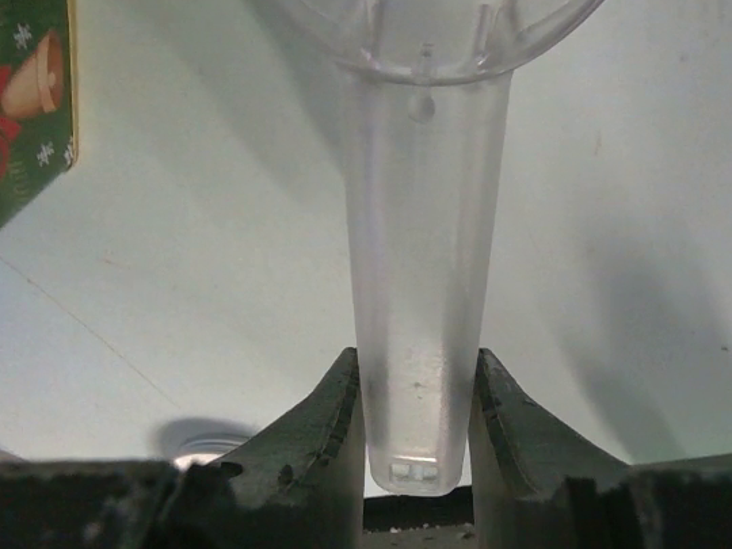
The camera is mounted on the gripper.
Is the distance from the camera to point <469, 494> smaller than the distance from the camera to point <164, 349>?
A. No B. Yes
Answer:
A
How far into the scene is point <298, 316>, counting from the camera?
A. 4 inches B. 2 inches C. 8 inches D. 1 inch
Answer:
C
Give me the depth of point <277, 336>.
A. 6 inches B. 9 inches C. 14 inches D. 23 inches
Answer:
B
